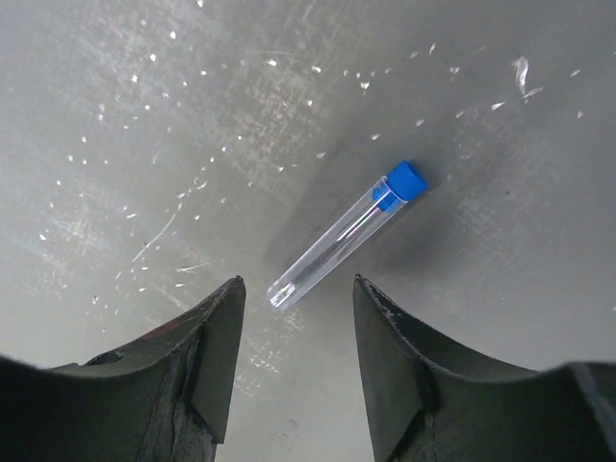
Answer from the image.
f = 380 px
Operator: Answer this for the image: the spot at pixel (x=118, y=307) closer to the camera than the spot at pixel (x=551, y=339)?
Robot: nope
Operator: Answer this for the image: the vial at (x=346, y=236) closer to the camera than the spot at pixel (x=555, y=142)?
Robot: nope
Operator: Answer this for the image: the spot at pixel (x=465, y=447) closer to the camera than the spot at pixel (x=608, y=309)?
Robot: yep
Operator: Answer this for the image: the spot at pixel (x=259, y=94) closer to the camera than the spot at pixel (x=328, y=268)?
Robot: yep
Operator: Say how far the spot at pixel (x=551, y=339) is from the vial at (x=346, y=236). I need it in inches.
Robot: Approximately 3.8 inches.
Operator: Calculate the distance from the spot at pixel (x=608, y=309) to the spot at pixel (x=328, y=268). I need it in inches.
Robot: They're about 4.3 inches apart.
